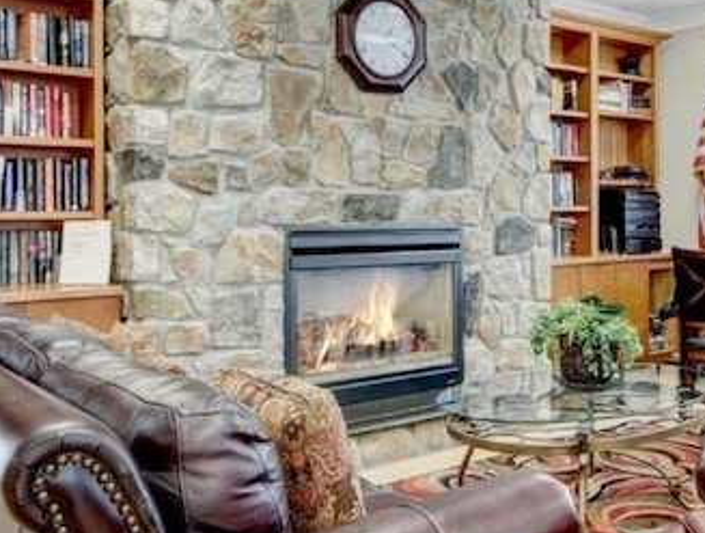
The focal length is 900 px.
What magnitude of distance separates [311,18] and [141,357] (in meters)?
2.36

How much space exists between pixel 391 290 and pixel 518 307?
79cm

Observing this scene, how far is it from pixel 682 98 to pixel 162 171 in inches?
162

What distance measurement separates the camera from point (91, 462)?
1130 mm

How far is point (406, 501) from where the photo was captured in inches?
64.3

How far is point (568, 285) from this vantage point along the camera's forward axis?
5.35m

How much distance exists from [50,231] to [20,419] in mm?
2940

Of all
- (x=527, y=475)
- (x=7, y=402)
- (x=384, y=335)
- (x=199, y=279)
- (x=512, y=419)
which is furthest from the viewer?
(x=384, y=335)

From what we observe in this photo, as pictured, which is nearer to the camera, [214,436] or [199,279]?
[214,436]

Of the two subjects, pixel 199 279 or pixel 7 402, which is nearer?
pixel 7 402

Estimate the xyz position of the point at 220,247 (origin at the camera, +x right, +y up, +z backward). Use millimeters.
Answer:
(-549, 83, -3824)

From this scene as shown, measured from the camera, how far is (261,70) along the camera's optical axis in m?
3.91

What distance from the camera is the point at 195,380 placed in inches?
57.1

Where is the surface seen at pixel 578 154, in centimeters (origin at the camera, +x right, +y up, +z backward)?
(151, 75, -588)

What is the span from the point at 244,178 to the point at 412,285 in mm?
1124

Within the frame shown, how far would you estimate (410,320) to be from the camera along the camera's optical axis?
460 cm

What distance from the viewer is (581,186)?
5.87 meters

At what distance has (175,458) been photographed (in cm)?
128

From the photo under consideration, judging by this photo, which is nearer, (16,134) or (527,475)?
(527,475)

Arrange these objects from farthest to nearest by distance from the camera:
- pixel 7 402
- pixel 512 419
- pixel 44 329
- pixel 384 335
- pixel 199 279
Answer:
pixel 384 335
pixel 199 279
pixel 512 419
pixel 44 329
pixel 7 402

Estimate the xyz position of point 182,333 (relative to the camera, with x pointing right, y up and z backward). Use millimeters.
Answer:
(-694, -273, -3741)

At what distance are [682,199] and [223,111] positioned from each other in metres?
3.80

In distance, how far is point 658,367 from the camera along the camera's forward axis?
3.55 metres
